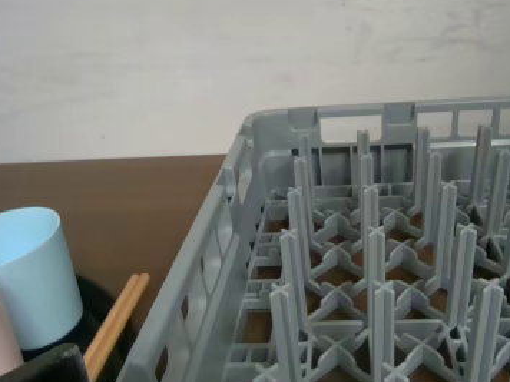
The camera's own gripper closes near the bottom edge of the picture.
My fingers vs the light-blue cup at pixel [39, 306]: how far apart, left to right in centimetres? Answer in JSON. Positive means left. -> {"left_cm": 18.8}
